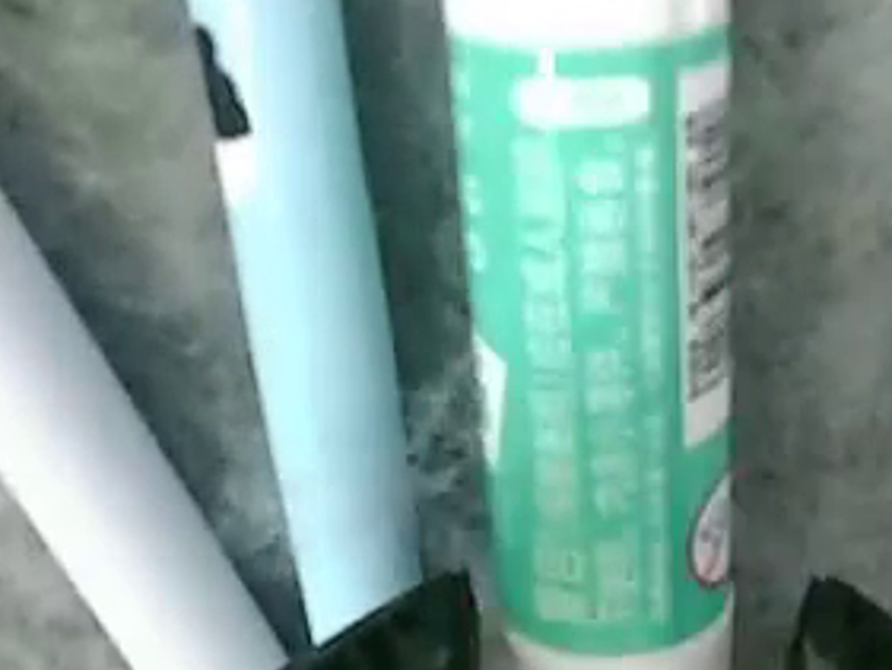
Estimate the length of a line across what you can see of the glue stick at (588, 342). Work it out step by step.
Physical size ≈ 1.9 cm
Edges: (473, 343), (727, 342)
Size in pixels = √((727 - 473)² + (343 - 342)²) = 254 px
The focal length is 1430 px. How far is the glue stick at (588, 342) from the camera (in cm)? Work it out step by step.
Distance from the camera = focal length × physical size / size in pixels = 1430 × 1.9 / 254 = 10.7 cm
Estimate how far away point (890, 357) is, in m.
0.121
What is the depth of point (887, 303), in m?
0.119
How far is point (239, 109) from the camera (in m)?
0.105
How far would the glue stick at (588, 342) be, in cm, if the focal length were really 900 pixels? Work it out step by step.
Distance from the camera = focal length × physical size / size in pixels = 900 × 1.9 / 254 = 6.7 cm
